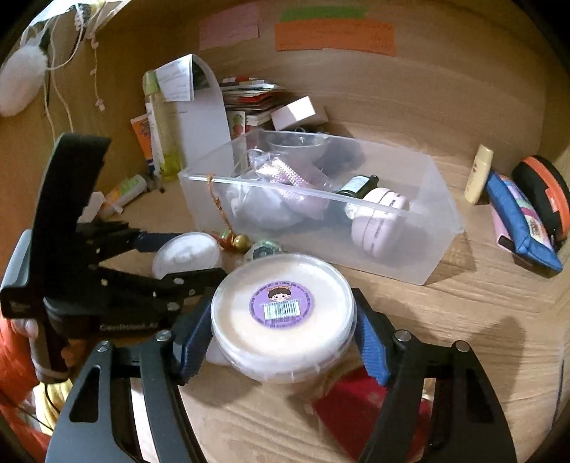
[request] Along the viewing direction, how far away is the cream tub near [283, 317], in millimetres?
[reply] I'd say 94 mm.
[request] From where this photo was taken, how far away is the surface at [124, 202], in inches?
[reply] Close to 12.2 in.
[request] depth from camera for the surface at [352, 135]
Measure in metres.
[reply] The camera is 0.349 m from the surface at [352, 135].
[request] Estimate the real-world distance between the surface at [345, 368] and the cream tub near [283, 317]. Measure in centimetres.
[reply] My estimate is 7.7 cm.
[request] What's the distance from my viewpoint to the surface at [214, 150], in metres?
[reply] It's roughly 0.237 m from the lens.
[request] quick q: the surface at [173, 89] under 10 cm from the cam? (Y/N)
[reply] N
